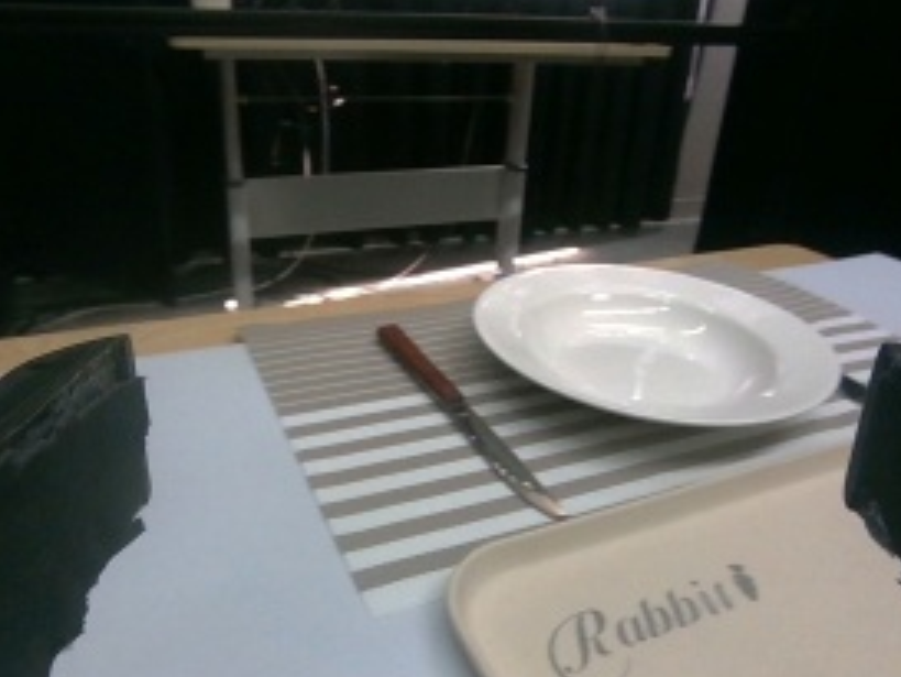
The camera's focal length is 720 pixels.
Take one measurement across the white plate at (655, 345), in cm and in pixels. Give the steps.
Real size: about 20.4 cm
Opposite edges: (477, 323), (837, 368)
Apparent size = sqrt((837 - 477)^2 + (368 - 323)^2) = 363 px
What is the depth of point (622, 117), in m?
2.553
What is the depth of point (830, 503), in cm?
34.2
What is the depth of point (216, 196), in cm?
198.2
